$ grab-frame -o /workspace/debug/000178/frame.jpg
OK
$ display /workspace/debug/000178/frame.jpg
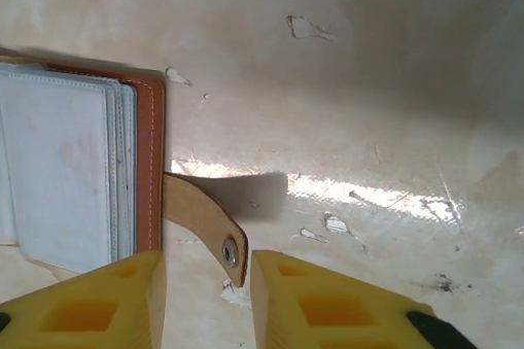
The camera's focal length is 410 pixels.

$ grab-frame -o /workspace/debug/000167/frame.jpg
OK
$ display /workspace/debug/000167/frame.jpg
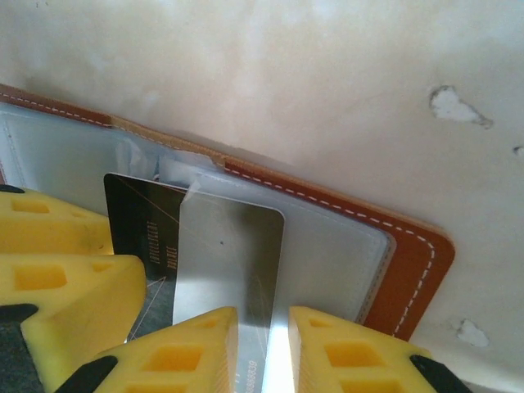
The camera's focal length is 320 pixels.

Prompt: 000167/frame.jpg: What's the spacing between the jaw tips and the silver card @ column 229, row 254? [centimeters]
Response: 2.2 cm.

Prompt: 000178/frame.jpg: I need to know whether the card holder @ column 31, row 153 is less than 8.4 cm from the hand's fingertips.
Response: No.

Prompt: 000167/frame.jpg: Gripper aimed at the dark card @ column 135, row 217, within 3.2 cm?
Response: No.

